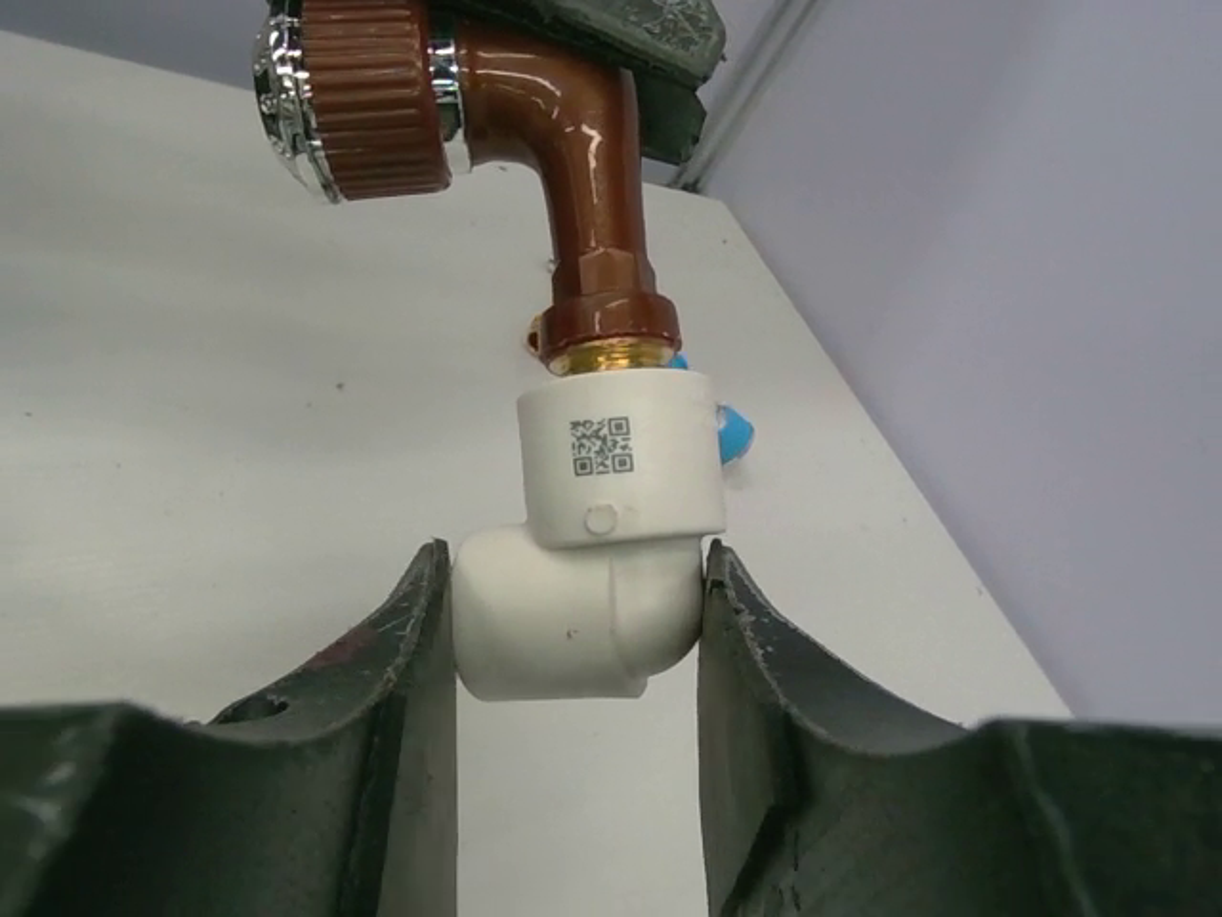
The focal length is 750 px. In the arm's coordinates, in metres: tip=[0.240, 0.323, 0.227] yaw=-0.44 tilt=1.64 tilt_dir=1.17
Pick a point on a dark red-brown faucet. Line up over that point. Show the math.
Dark red-brown faucet: at (388, 96)
Going straight down, the gripper lands at: (592, 566)
Gap right in the image: about -0.065 m
Gap up in the image: about 0.050 m
Image right, in the arm's axes = (cos(yaw), sin(yaw)) = (cos(-0.44), sin(-0.44)) = (0.905, -0.426)
Image up, in the arm's axes = (-sin(yaw), cos(yaw)) = (0.426, 0.905)
Move = gap right * image right + gap up * image up = -0.065 * (0.905, -0.426) + 0.050 * (0.426, 0.905) = (-0.038, 0.073) m
Target = tip + move = (0.240, 0.323) + (-0.038, 0.073) = (0.202, 0.396) m
Distance to move = sqrt((-0.038)^2 + 0.073^2) = 0.082 m
Lined up before moving (within 0.02 m)? 0.082 >= 0.02, so no
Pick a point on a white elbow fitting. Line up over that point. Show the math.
White elbow fitting: at (579, 600)
Going straight down, the gripper lands at: (592, 566)
Gap right in the image: about -0.008 m
Gap up in the image: about -0.018 m
Image right, in the arm's axes = (cos(yaw), sin(yaw)) = (cos(-0.44), sin(-0.44)) = (0.905, -0.426)
Image up, in the arm's axes = (-sin(yaw), cos(yaw)) = (0.426, 0.905)
Move = gap right * image right + gap up * image up = -0.008 * (0.905, -0.426) + (-0.018) * (0.426, 0.905) = (-0.015, -0.013) m
Target = tip + move = (0.240, 0.323) + (-0.015, -0.013) = (0.225, 0.310) m
Distance to move = sqrt((-0.015)^2 + (-0.013)^2) = 0.01985 m
Lined up before moving (within 0.02 m)? 0.01985 < 0.02, so yes
